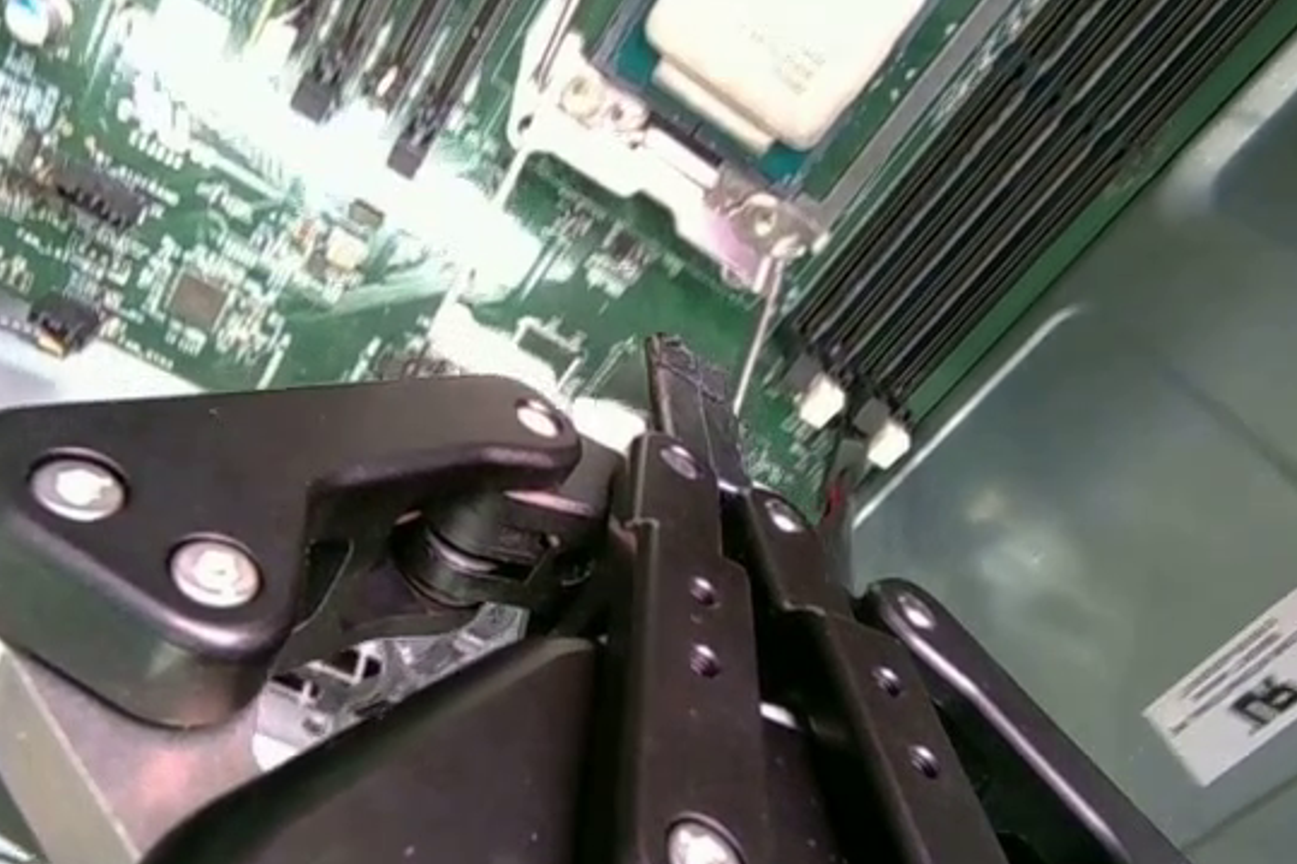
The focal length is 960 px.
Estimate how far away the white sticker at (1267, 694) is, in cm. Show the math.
Physical span ≈ 1.5 cm
Edge pixels: (1228, 642), (1289, 723)
Span in the image = √((1289 - 1228)² + (723 - 642)²) = 101 px
Depth = focal length · physical span / span in the image = 960 · 1.5 / 101 = 14.3 cm
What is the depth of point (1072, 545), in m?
0.184
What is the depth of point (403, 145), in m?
0.197
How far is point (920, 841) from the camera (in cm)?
7.5
